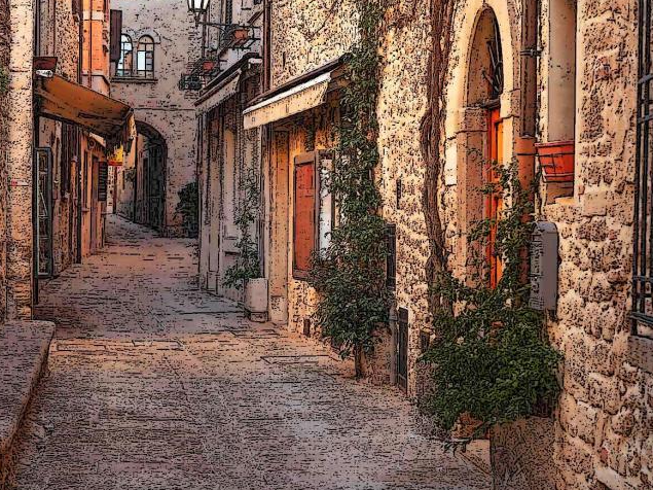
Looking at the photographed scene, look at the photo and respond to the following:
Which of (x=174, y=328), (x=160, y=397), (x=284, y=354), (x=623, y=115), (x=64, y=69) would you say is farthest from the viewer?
(x=64, y=69)

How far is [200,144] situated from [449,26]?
1286 cm

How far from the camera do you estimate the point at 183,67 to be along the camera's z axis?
3418 cm

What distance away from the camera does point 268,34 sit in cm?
1505

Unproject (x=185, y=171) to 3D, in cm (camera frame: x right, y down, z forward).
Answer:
(-438, -229, 3373)

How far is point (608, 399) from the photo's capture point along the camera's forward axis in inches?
192

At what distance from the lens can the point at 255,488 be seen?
6518mm

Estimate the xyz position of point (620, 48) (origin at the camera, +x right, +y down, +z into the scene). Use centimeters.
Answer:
(131, -87, 481)

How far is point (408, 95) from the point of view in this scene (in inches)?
357

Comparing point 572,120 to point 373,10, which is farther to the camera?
point 373,10

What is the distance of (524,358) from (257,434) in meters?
2.92

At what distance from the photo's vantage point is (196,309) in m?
16.8

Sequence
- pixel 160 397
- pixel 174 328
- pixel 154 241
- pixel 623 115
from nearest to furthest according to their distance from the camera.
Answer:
pixel 623 115 < pixel 160 397 < pixel 174 328 < pixel 154 241

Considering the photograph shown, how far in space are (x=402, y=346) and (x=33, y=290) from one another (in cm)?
611

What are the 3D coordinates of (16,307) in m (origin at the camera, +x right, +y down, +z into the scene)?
(-3.64, 0.73, 12.78)

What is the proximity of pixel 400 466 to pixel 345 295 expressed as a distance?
3.42 m

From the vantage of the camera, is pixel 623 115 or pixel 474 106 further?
pixel 474 106

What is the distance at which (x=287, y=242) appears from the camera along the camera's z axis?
48.7 feet

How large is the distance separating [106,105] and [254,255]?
10.2 ft

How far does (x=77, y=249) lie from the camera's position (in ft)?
79.6

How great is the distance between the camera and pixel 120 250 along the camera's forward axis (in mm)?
29143

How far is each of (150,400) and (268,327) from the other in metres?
5.41

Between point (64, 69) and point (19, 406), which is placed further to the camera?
point (64, 69)
